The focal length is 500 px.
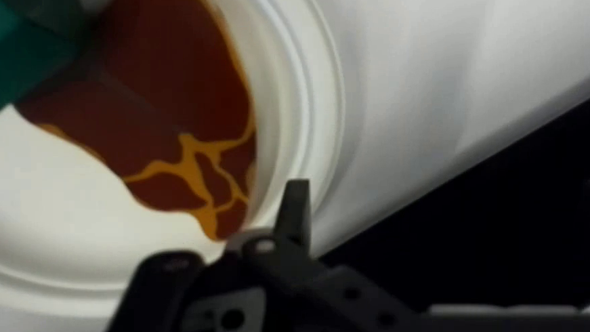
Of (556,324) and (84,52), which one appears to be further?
(84,52)

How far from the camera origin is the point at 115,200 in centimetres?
18.2

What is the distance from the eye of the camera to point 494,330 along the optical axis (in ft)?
0.291

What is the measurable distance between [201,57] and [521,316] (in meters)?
0.116

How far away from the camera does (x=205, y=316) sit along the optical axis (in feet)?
0.371

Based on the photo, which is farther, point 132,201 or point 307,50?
point 132,201

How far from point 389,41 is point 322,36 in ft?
0.085

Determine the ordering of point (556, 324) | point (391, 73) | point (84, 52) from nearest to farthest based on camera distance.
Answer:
point (556, 324) → point (84, 52) → point (391, 73)

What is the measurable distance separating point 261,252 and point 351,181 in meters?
0.088

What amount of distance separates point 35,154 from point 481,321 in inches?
5.76

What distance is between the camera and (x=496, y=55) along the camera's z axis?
0.179m

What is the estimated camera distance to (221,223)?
18.5 cm

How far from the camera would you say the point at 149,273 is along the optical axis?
0.109 m

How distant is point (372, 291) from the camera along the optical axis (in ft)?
0.302

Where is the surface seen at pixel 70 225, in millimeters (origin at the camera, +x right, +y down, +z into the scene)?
(-78, 21, 185)

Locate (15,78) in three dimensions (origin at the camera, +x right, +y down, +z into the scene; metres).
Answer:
(-0.070, -0.022, 0.134)

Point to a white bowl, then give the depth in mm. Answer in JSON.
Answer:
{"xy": [318, 74], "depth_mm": 165}

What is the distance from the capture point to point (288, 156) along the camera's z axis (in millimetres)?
181
